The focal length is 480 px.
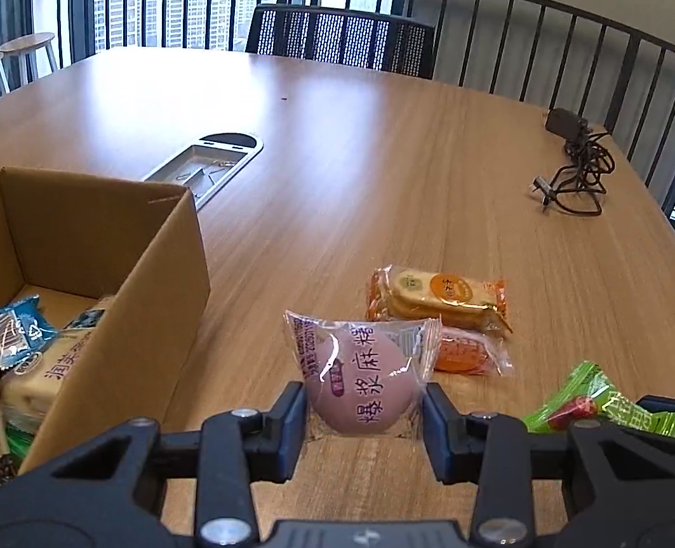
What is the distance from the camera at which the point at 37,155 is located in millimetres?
510

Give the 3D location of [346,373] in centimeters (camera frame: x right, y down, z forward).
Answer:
(0.3, 3.0, 14.3)

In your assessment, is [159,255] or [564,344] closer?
[159,255]

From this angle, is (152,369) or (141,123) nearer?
(152,369)

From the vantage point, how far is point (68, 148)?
1.728 ft

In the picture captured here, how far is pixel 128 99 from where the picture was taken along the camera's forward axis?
0.68m

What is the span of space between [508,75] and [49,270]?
1671 millimetres

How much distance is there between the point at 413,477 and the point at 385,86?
0.75 m

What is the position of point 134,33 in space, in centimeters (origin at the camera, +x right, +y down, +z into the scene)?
(-95.4, -111.0, 184.7)

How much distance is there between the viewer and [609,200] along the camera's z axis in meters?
0.56

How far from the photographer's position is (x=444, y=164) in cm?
56.8

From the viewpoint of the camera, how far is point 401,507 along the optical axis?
0.729 ft

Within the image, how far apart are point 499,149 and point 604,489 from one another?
64.5 centimetres

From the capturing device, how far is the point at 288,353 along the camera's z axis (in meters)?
0.30

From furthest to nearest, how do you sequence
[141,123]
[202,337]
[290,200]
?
[141,123]
[290,200]
[202,337]

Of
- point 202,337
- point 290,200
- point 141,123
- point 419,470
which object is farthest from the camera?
point 141,123

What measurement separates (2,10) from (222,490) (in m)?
2.64

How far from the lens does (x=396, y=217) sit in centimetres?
45.2

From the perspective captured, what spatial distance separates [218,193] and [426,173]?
0.788 feet

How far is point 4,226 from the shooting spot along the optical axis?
273mm

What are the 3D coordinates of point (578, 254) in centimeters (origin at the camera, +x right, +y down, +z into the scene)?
(24.4, -2.1, 43.8)

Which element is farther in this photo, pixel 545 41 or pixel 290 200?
pixel 545 41
